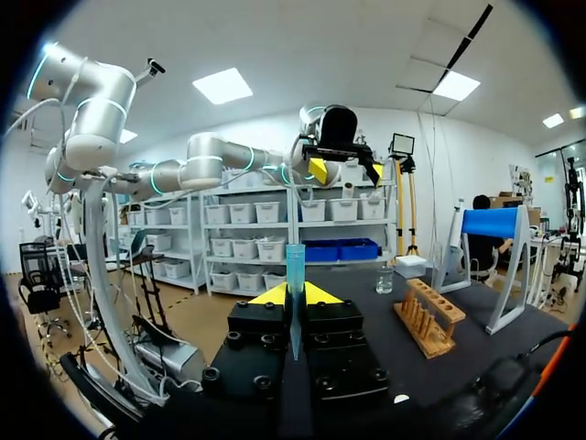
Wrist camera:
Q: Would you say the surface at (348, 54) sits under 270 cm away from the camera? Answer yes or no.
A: Yes.
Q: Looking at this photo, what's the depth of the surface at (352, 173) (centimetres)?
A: 205.4 cm.
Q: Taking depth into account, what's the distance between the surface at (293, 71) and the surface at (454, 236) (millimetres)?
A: 2212 mm.
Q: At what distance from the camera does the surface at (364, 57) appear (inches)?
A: 56.9 in.
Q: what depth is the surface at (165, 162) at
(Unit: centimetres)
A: 57.1 cm.
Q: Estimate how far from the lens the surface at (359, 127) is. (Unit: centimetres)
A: 251.9 cm.
